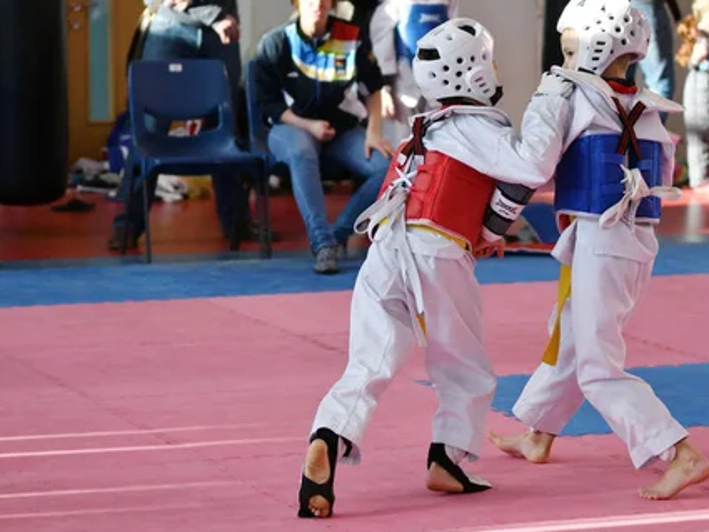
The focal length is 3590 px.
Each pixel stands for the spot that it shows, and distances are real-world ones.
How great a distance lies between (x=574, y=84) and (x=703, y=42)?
14.3 metres

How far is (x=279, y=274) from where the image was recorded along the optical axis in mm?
17206

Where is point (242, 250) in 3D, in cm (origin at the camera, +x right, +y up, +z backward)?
(-58, 8, -1855)

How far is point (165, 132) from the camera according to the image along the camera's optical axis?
18875mm

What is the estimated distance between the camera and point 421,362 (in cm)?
1336

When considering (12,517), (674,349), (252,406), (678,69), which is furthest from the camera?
(678,69)

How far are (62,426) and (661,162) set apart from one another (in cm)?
227

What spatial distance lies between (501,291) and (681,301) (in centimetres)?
93

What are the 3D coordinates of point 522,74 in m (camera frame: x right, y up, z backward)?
(1.22, 1.39, -25.97)

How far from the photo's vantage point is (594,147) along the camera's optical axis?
31.5 ft

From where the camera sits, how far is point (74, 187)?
23333 millimetres

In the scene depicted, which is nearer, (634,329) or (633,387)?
(633,387)

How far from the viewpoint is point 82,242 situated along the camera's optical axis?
18881 millimetres

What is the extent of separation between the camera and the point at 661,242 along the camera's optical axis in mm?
19367

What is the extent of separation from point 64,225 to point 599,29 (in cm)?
1069

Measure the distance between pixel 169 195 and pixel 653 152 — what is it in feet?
42.3

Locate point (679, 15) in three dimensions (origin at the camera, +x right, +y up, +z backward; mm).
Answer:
(2289, 1761, -25212)

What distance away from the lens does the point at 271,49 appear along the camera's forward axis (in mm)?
17870

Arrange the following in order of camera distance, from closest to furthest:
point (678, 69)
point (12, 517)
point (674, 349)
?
point (12, 517) < point (674, 349) < point (678, 69)

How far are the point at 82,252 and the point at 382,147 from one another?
5.36 feet

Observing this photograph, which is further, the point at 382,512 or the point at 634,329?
the point at 634,329

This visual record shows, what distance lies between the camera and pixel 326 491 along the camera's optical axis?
29.5 feet

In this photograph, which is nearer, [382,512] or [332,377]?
[382,512]
